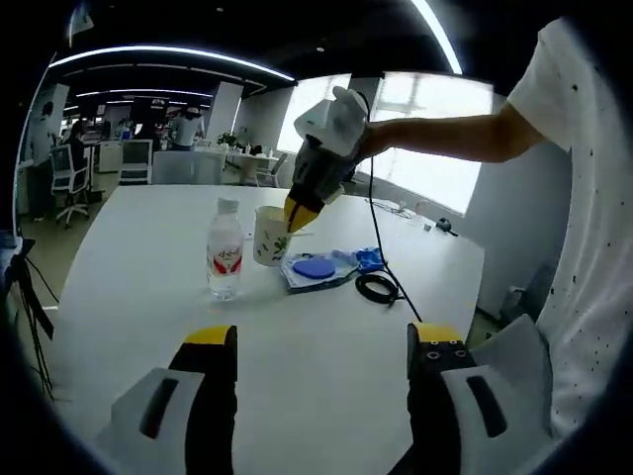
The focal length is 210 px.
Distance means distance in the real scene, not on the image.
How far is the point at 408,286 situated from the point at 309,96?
4493mm

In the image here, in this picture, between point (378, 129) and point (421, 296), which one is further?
point (421, 296)

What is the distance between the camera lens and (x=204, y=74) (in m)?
3.60

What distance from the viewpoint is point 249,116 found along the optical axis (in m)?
5.44

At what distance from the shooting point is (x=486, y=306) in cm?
182.9

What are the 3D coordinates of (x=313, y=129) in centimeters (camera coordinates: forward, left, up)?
(20.6, 1.0, 11.5)

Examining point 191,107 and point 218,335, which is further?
point 191,107

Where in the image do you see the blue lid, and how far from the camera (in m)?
(314, 267), 0.486 m

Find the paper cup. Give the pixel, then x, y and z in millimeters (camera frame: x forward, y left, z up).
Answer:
(268, 236), at (295, 78, -1)

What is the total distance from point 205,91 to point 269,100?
85.65 inches

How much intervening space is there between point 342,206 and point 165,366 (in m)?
1.18

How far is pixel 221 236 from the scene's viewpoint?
0.27 meters

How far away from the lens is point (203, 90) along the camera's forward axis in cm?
432.6

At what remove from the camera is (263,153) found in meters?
3.71

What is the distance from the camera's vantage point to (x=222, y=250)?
27.5 centimetres

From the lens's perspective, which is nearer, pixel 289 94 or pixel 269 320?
pixel 269 320

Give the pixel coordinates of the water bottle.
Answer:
(226,261)

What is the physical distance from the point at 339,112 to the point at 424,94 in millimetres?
3023

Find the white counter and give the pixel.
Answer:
(138, 257)

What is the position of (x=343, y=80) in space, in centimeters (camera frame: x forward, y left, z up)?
(308.9, -40.4, 287.8)

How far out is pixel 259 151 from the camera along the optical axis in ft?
11.82
